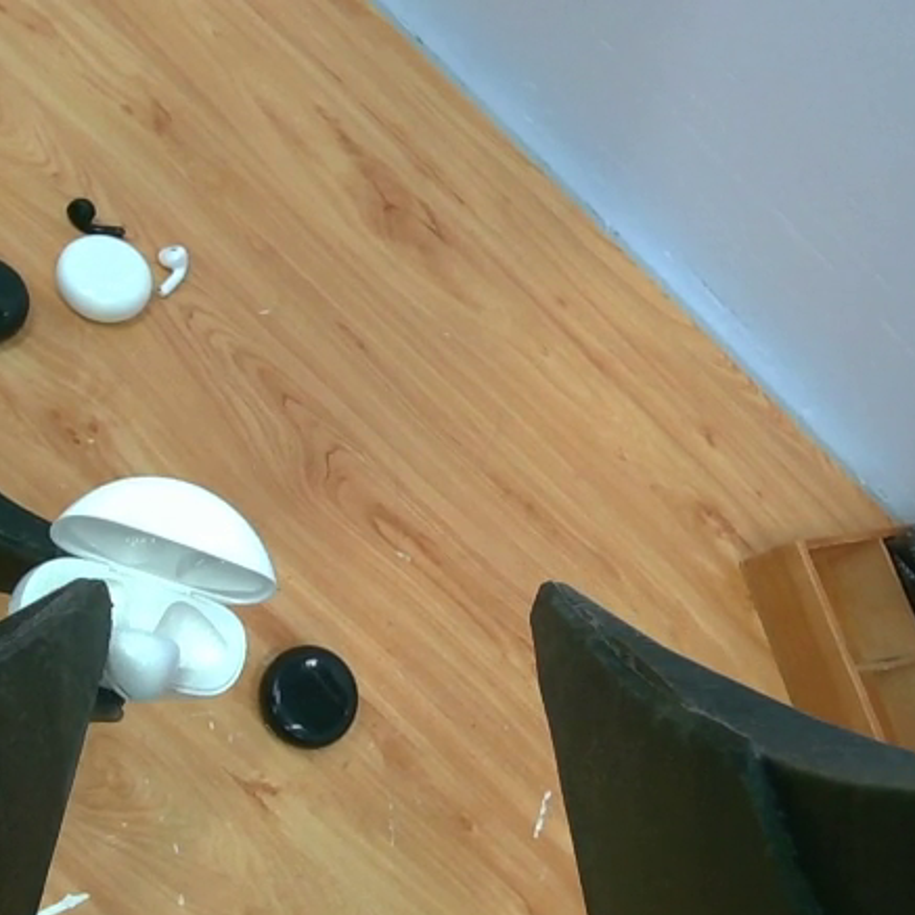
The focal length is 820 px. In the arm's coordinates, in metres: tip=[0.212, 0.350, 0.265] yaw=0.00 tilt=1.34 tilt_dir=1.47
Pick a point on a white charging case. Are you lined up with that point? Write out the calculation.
White charging case: at (166, 543)
Going straight down, the gripper lands at: (116, 770)
Offset right in the picture ≈ -0.026 m (as if seen from straight overhead; perspective puts the point's pixel right of the landing spot)
Offset up in the picture ≈ 0.013 m
Picture right, in the arm's axes = (cos(yaw), sin(yaw)) = (cos(0.00), sin(0.00)) = (1.000, 0.000)
Picture up, in the arm's axes = (-sin(yaw), cos(yaw)) = (0.000, 1.000)
Move = offset right × picture right + offset up × picture up = -0.026 × (1.000, 0.000) + 0.013 × (0.000, 1.000) = (-0.026, 0.013) m
New position = tip + move = (0.212, 0.350) + (-0.026, 0.013) = (0.186, 0.363) m
Length of the move = √((-0.026)² + 0.013²) = 0.029 m
Lined up (within 0.02 m)? 0.029 ≥ 0.02, so no
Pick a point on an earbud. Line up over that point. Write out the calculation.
Earbud: at (78, 210)
Going straight down, the gripper lands at: (116, 770)
Offset right in the picture ≈ -0.061 m
Offset up in the picture ≈ 0.287 m
Picture right, in the arm's axes = (cos(yaw), sin(yaw)) = (cos(0.00), sin(0.00)) = (1.000, 0.000)
Picture up, in the arm's axes = (-sin(yaw), cos(yaw)) = (0.000, 1.000)
Move = offset right × picture right + offset up × picture up = -0.061 × (1.000, 0.000) + 0.287 × (0.000, 1.000) = (-0.061, 0.287) m
New position = tip + move = (0.212, 0.350) + (-0.061, 0.287) = (0.151, 0.637) m
Length of the move = √((-0.061)² + 0.287²) = 0.293 m
Already lined up (within 0.02 m)? 0.293 ≥ 0.02, so no
